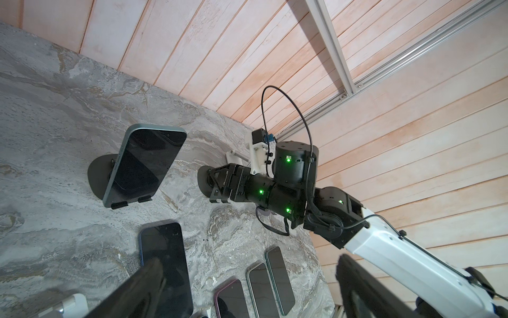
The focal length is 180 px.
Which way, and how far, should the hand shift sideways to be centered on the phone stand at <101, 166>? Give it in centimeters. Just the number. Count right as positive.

-23.7

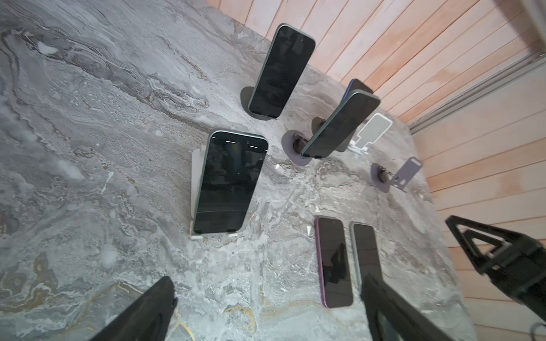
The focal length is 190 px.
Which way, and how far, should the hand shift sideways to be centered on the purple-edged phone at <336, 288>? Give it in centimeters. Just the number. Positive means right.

12.7

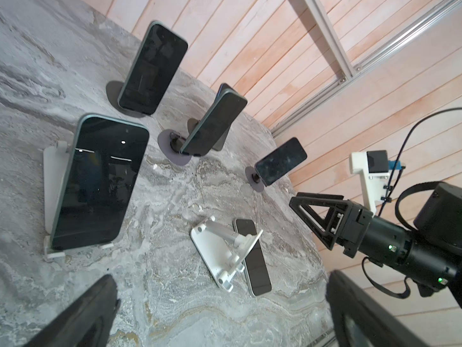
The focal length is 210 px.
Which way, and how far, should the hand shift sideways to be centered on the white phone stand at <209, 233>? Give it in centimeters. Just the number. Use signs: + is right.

-1.9

